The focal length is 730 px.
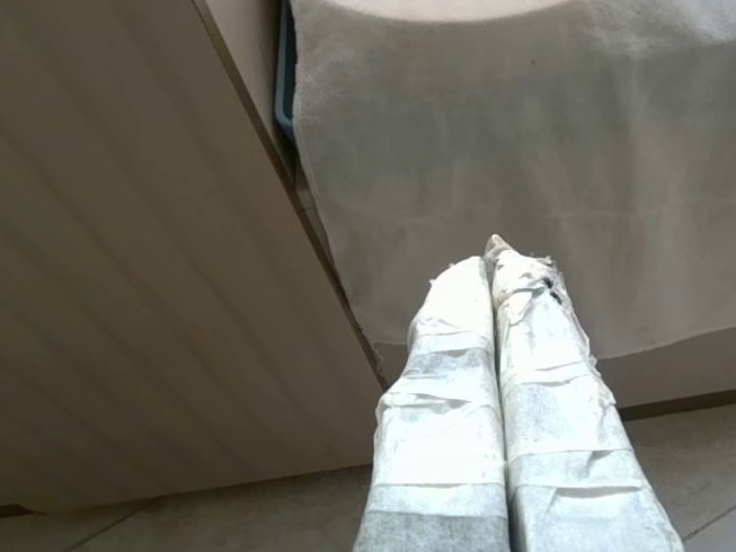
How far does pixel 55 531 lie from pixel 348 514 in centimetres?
34.2

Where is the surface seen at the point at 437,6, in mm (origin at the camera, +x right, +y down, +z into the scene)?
(38, -142, 386)

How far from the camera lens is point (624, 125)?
401 millimetres

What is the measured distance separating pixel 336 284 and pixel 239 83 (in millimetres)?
171

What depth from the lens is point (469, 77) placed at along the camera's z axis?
0.389 meters

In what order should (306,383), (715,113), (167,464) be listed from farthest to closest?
(167,464) → (306,383) → (715,113)

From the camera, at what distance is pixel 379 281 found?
50.5 cm

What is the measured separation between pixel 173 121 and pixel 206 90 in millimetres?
27

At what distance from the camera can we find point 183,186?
426 millimetres

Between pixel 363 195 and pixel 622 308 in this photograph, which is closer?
pixel 363 195

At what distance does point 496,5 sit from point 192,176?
0.622 feet

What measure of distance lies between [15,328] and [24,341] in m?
0.017

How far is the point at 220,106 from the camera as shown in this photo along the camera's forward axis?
0.385 meters

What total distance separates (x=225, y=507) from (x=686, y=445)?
19.36 inches

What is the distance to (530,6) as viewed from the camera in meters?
0.377

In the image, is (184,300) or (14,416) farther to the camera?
(14,416)

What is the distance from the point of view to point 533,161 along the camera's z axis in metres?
0.426

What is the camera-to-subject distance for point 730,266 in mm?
496

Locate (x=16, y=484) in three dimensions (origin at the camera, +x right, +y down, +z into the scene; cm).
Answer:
(-34.1, 20.5, 73.1)

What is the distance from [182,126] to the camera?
393 millimetres

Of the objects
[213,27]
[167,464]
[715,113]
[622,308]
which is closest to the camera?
[213,27]

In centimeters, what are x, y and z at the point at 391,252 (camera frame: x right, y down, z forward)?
(1.8, -1.5, 48.5)

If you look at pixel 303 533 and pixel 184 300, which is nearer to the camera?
pixel 184 300
